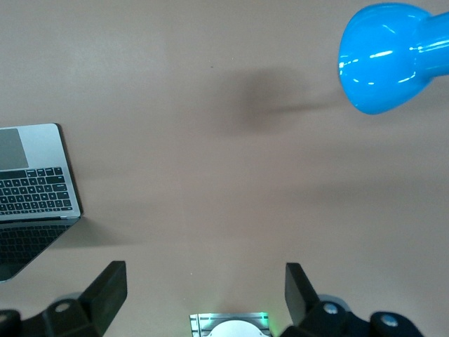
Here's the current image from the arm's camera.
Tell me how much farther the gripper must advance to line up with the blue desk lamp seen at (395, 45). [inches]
It's 4.5 in.
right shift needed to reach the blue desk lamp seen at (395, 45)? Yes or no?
yes
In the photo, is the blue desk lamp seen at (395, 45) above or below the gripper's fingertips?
In the photo, the blue desk lamp seen at (395, 45) is above the gripper's fingertips.
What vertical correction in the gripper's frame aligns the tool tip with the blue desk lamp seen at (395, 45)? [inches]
Move 6.6 in up.
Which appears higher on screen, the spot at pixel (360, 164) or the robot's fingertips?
In the frame, the spot at pixel (360, 164) appears higher than the robot's fingertips.
